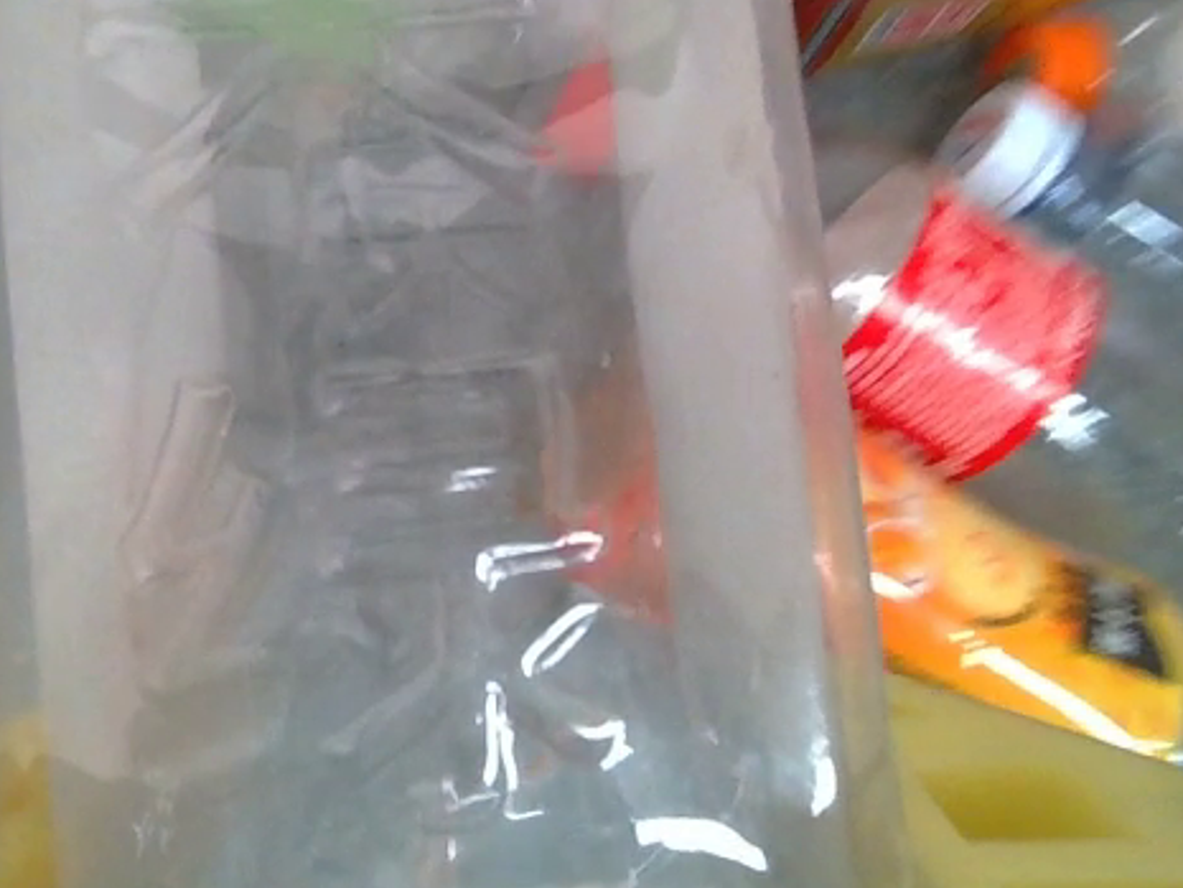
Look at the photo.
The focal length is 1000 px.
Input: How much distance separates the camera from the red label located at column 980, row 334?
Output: 21.1 centimeters.
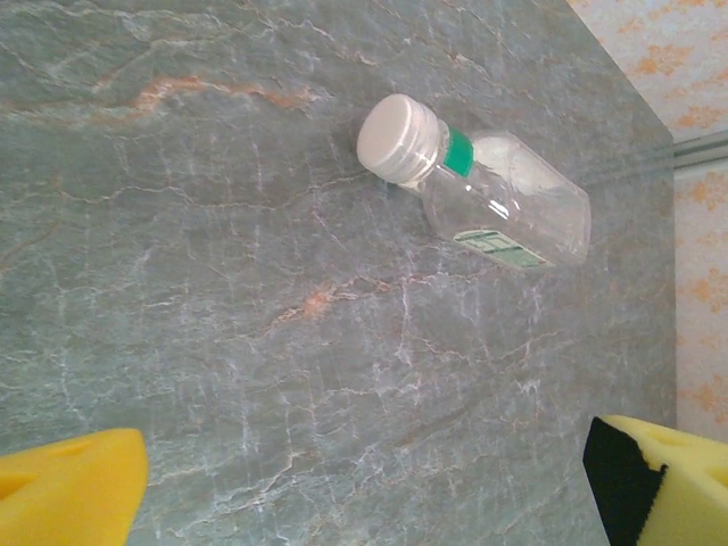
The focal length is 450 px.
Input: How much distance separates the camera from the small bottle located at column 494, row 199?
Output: 23.4 centimeters.
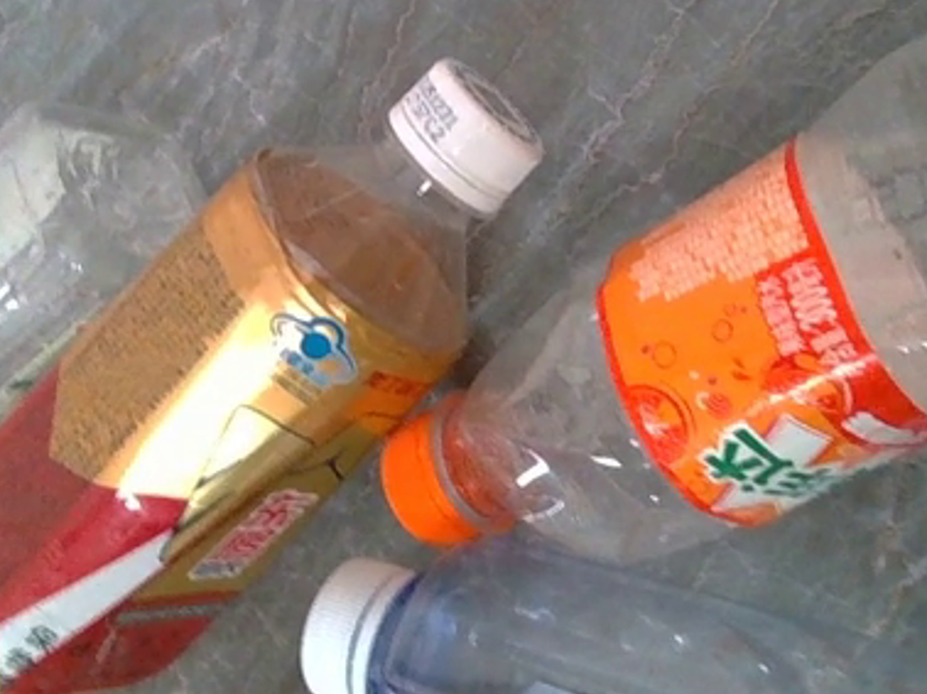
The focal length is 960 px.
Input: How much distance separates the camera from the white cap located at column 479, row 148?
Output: 18.8 centimeters.
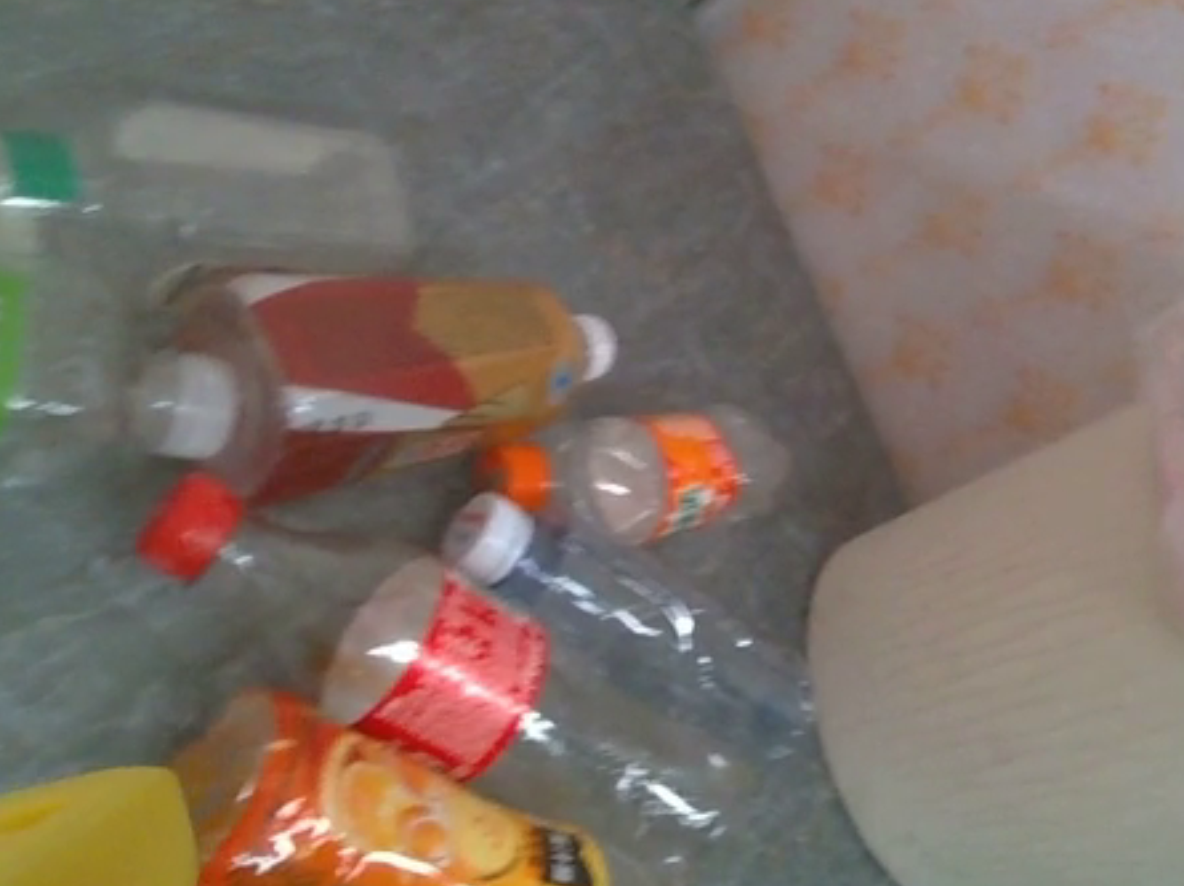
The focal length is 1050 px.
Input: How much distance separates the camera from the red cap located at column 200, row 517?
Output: 30.2 centimeters.
